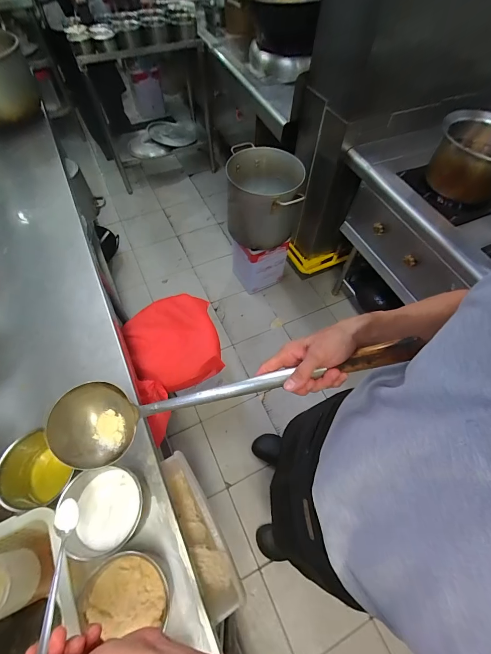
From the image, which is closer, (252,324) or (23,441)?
(23,441)

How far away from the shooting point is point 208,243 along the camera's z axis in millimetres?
1991

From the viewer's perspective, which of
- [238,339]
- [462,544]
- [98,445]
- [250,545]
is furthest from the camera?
[238,339]

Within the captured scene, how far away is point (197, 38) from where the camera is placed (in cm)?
169.7

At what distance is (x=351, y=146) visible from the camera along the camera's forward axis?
1.178m

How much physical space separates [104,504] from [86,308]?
446mm

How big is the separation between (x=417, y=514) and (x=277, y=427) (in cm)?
120.4

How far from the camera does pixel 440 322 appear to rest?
1.382 feet

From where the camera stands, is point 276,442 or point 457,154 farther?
point 276,442

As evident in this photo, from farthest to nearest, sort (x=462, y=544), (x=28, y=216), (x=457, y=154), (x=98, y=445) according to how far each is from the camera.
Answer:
(x=457, y=154)
(x=28, y=216)
(x=98, y=445)
(x=462, y=544)

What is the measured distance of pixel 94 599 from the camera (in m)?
0.422

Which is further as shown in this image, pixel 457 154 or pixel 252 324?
pixel 252 324

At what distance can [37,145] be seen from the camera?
1.052 metres

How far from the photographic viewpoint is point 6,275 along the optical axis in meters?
0.764

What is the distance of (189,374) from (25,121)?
109.1cm

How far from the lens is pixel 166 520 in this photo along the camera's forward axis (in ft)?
1.682

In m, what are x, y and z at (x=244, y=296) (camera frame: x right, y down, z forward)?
(-0.005, -0.185, 1.791)

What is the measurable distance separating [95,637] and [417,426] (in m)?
0.377

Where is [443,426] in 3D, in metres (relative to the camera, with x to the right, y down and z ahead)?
(0.160, 0.081, 0.242)

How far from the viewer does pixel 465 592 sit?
0.200 meters

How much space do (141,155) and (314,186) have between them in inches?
49.06

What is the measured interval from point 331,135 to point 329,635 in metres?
1.943

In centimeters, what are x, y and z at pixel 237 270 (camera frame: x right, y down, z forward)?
(-4.3, -31.2, 165.3)
